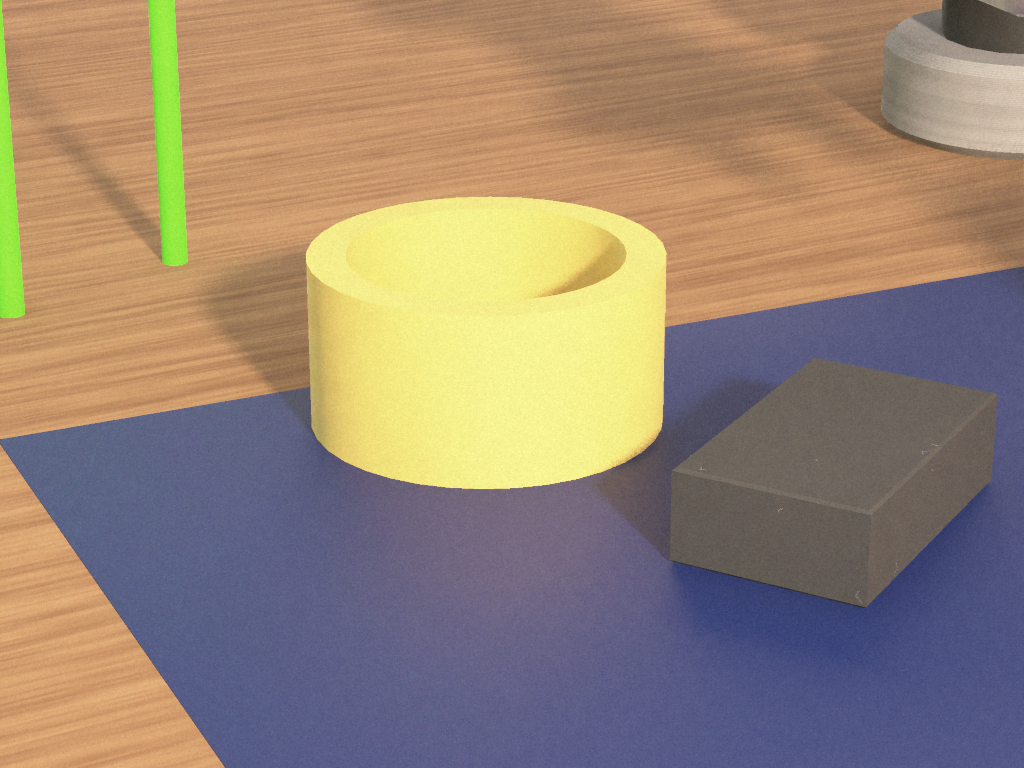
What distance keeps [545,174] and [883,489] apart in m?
0.34

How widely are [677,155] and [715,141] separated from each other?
2.3 centimetres

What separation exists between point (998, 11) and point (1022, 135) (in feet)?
0.15

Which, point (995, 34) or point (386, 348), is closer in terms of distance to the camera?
point (386, 348)

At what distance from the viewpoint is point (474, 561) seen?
0.64 meters

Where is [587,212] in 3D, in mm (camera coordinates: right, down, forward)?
(21, -48, 740)

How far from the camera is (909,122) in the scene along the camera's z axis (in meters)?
0.96

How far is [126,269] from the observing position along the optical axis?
841 millimetres

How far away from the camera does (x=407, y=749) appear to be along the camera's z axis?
1.830 ft

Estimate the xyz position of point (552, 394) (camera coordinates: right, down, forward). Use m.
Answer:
(0.010, 0.003, 0.675)

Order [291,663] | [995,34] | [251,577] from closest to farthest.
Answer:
1. [291,663]
2. [251,577]
3. [995,34]

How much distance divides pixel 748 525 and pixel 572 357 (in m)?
0.07

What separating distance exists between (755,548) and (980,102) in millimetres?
360

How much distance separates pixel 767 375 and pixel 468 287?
9.0 centimetres

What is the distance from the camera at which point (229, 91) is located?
1034mm

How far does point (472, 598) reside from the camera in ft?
2.05

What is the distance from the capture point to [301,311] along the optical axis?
0.81m

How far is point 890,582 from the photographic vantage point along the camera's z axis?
2.064ft

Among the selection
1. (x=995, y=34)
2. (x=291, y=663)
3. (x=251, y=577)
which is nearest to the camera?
(x=291, y=663)

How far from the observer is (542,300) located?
26.54 inches

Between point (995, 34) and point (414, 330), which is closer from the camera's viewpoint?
point (414, 330)

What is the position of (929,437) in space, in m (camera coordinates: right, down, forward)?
(0.103, 0.013, 0.648)
